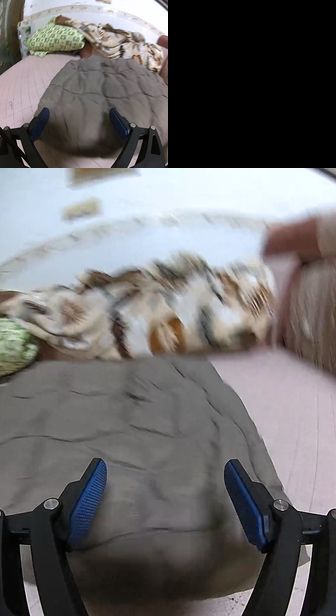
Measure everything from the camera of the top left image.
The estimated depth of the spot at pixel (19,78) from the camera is 0.31 m.
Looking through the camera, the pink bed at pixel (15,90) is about 0.24 m away.
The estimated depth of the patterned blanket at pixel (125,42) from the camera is 0.53 m.
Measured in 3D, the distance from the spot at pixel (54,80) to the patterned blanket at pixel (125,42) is 0.63 m.
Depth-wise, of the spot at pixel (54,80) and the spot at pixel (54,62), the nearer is the spot at pixel (54,80).
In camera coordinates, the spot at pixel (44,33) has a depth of 0.49 m.
